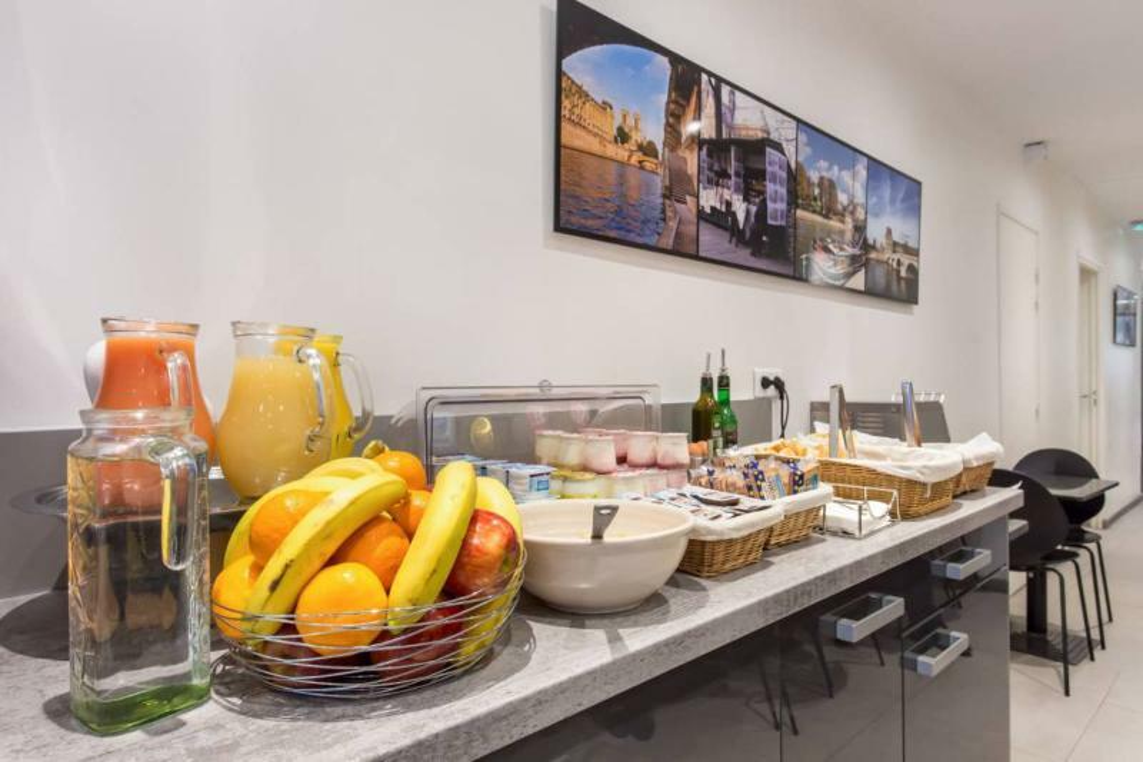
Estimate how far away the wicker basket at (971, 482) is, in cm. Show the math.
Edges: (954, 495), (993, 463)
Physical span ≈ 12.3 cm
Apparent span = √((993 − 954)² + (495 − 463)²) = 50 px
Focal length ≈ 690 px
Distance from the camera = focal length × physical span / apparent span = 690 × 12.3 / 50 = 169.7 cm
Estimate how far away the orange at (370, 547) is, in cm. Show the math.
Edges: (331, 562), (409, 539)
Physical span ≈ 7.8 cm
Apparent span = √((409 − 331)² + (562 − 539)²) = 81 px
Distance from the camera = focal length × physical span / apparent span = 690 × 7.8 / 81 = 66.4 cm
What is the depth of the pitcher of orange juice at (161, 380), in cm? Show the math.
Edges: (103, 318), (211, 461)
Physical span ≈ 20.5 cm
Apparent span = √((211 − 103)² + (461 − 318)²) = 179 px
Distance from the camera = focal length × physical span / apparent span = 690 × 20.5 / 179 = 79.0 cm
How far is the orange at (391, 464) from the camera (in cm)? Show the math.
Edges: (366, 445), (428, 486)
Physical span ≈ 9.5 cm
Apparent span = √((428 − 366)² + (486 − 445)²) = 74 px
Distance from the camera = focal length × physical span / apparent span = 690 × 9.5 / 74 = 88.6 cm
